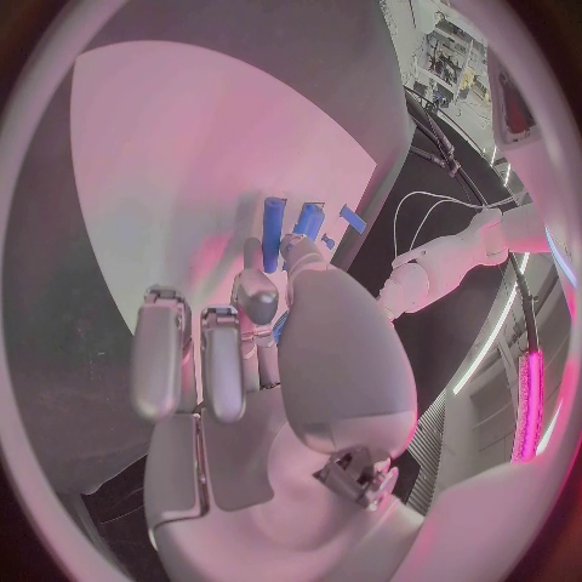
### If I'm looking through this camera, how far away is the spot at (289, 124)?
97 mm.

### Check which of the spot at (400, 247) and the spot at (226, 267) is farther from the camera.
The spot at (400, 247).

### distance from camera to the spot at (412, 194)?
495 mm.

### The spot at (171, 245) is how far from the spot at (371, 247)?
714 mm.

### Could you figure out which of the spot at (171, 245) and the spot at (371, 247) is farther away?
The spot at (371, 247).

